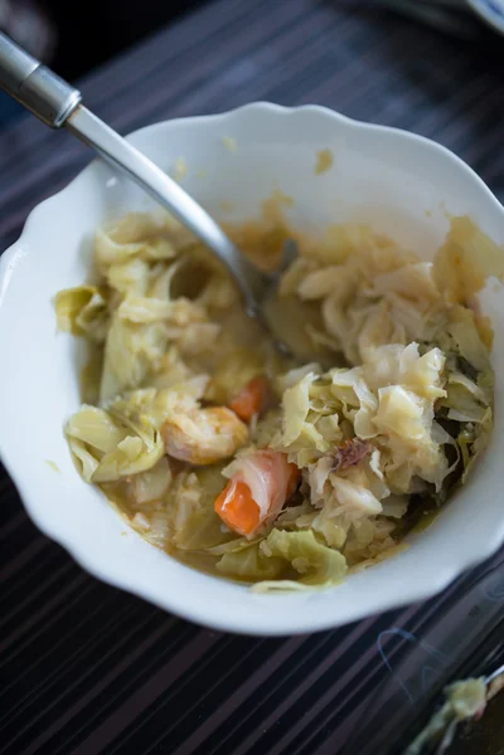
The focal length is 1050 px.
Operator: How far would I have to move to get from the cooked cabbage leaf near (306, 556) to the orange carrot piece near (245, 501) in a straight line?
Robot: The vector from the cooked cabbage leaf near (306, 556) to the orange carrot piece near (245, 501) has a length of 27 mm.
